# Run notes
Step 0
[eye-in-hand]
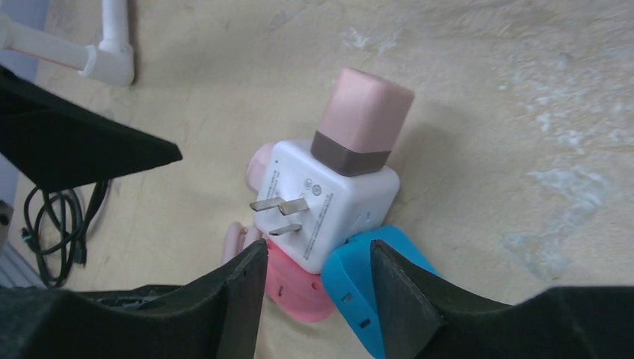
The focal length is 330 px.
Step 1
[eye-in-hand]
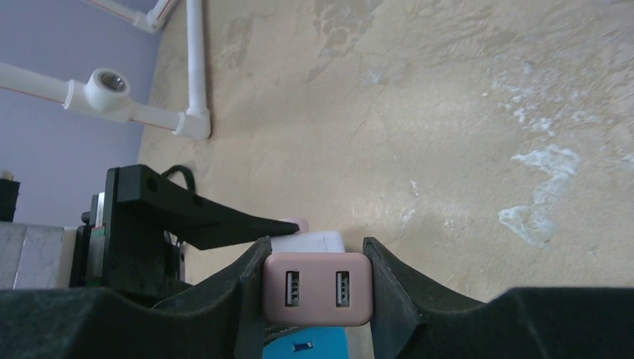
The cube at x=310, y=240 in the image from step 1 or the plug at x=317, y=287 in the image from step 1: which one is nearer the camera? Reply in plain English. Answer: Of the cube at x=310, y=240 in the image from step 1 and the plug at x=317, y=287 in the image from step 1, nearest the camera position is the plug.
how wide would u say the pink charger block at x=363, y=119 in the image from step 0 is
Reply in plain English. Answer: The real-world width of the pink charger block at x=363, y=119 in the image from step 0 is close to 0.038 m.
